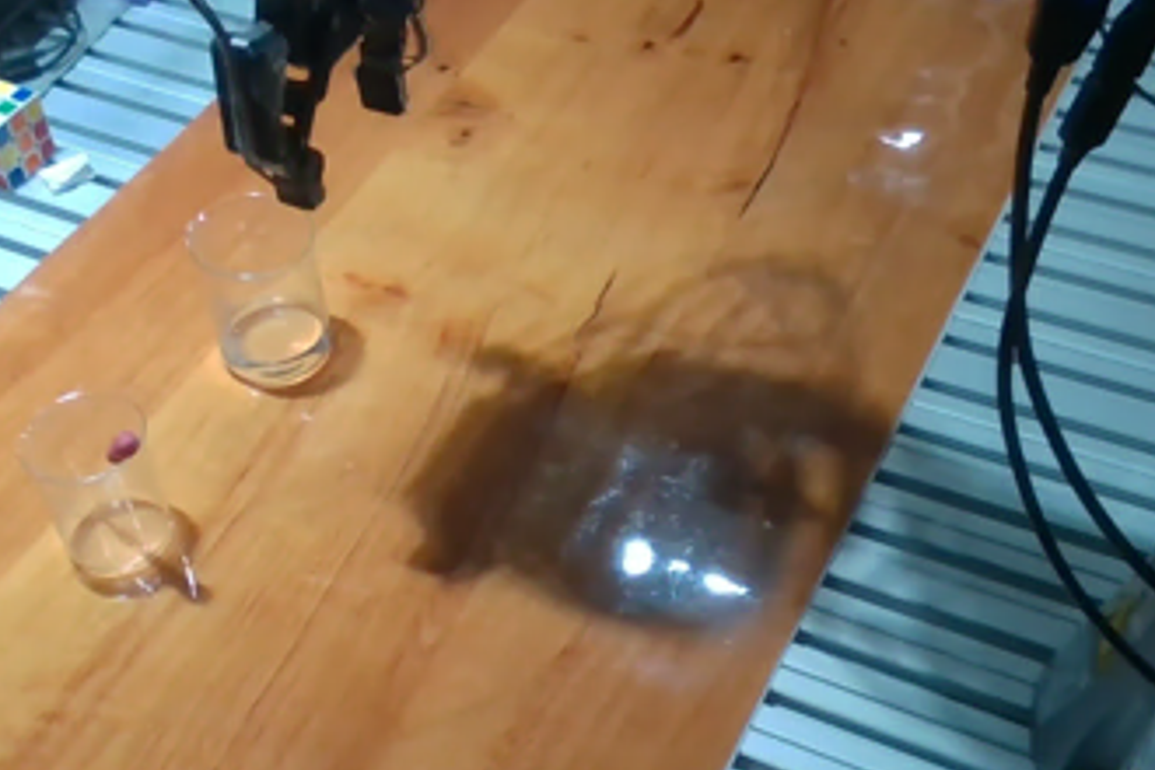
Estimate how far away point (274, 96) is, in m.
0.74
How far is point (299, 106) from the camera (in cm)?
76.6
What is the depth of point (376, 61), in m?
0.84
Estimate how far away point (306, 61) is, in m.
0.76
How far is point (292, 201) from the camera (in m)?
0.80
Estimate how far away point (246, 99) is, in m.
0.74
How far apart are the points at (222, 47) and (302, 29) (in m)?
0.04
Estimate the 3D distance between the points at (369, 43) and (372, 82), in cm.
2.3
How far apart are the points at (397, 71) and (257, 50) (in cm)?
13.2
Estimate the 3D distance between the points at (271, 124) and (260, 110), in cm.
0.9
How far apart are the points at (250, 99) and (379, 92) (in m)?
0.13
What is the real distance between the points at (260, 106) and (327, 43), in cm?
4.8
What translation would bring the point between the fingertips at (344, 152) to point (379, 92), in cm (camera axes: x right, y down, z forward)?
1.6, -3.6, 2.0
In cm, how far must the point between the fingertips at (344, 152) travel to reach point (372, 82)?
4.6
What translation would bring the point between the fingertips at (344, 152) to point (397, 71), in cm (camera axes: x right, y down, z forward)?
2.7, -4.3, 0.3
